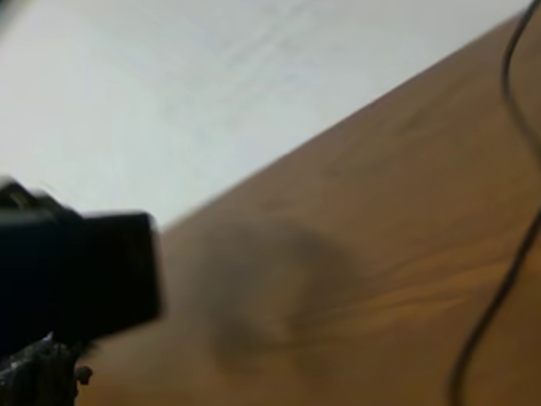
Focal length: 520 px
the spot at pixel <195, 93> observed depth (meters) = 0.68
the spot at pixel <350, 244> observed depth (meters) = 0.44
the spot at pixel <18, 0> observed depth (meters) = 0.66
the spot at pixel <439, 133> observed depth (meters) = 0.46
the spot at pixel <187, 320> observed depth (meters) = 0.54
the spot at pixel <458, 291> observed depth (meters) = 0.32
